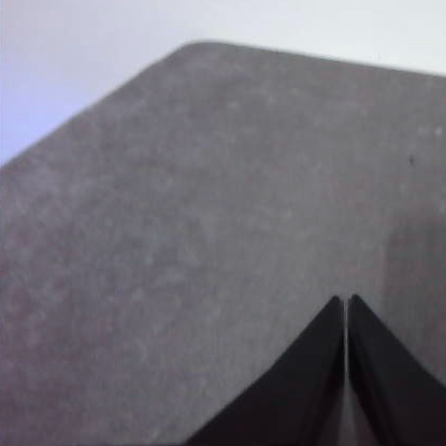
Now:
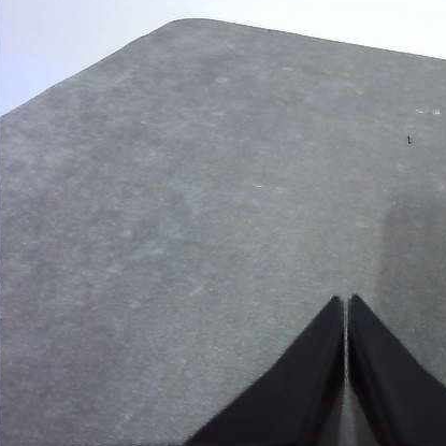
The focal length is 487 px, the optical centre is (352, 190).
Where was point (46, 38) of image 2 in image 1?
[63, 62]
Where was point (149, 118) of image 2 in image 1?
[166, 146]
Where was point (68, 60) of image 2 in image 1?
[84, 83]
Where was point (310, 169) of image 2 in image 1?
[317, 192]
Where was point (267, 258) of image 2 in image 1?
[278, 282]
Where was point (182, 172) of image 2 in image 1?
[197, 199]
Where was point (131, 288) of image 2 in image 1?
[154, 313]
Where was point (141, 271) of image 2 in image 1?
[163, 297]
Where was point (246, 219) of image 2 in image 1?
[258, 244]
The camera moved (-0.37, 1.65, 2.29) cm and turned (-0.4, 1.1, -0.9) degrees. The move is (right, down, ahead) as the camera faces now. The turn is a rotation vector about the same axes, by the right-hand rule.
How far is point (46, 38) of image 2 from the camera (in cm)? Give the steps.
In image 1: (63, 62)
Lens distortion: small
With the camera's turn undone = (63, 62) rotated by (0.4, -1.1, 0.9) degrees = (52, 52)
Disparity in y = 52 - 38 = 14 px
Pixels from centre = 52 - 190 = -138 px
Depth = (focal length · move down - pixels from centre · move ahead) / disparity = (487 · 1.65 - (-138) · 2.29) / 14 = (803.55 - (-316.02)) / 14 = 1119.57 / 14 = 80.0 cm
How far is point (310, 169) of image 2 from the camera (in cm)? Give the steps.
In image 1: (317, 192)
Lens distortion: small
With the camera's turn undone = (317, 192) rotated by (0.4, -1.1, 0.9) degrees = (308, 188)
Disparity in y = 188 - 169 = 19 px
Pixels from centre = 188 - 190 = -2 px
Depth = (focal length · move down - pixels from centre · move ahead) / disparity = (487 · 1.65 - (-2) · 2.29) / 19 = (803.55 - (-4.58)) / 19 = 808.13 / 19 = 42.5 cm
